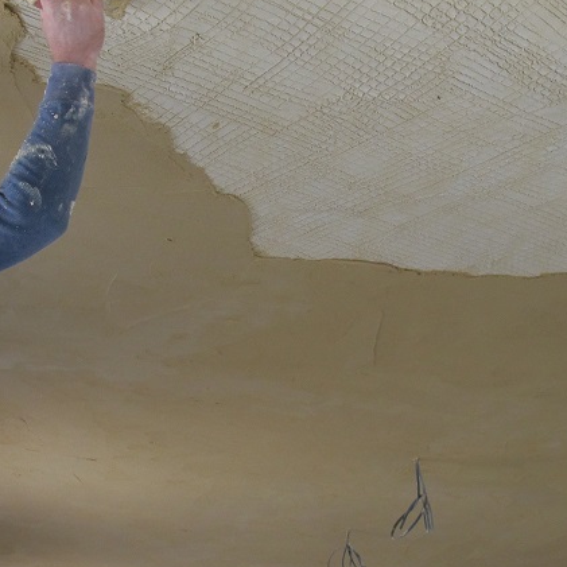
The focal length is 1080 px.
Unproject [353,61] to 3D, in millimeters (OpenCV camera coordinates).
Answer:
(117, -370, 1815)

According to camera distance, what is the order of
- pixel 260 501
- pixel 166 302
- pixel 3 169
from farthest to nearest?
pixel 260 501 → pixel 166 302 → pixel 3 169

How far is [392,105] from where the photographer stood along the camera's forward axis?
1921 millimetres

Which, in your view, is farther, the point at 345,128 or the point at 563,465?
the point at 563,465

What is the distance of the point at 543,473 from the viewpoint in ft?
13.1

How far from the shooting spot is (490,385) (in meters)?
3.21

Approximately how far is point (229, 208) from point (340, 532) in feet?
9.44

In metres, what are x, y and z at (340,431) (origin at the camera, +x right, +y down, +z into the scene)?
(0.19, 0.49, 3.59)

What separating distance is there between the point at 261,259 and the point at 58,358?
873 mm

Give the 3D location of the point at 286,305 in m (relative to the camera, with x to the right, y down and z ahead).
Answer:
(0.01, 0.05, 2.69)

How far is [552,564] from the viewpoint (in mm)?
5364

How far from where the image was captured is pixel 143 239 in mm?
2390

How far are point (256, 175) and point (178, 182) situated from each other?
0.16 meters

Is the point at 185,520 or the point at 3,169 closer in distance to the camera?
the point at 3,169

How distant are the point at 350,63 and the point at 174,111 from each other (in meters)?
0.34

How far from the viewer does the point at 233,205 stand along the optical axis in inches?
88.1

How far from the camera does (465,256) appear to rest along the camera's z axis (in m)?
2.45

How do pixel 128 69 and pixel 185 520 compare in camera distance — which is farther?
pixel 185 520

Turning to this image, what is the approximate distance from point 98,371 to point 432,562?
273cm

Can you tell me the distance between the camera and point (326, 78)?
73.0 inches

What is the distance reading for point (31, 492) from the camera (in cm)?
432

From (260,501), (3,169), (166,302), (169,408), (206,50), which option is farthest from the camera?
(260,501)

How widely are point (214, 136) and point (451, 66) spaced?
46cm
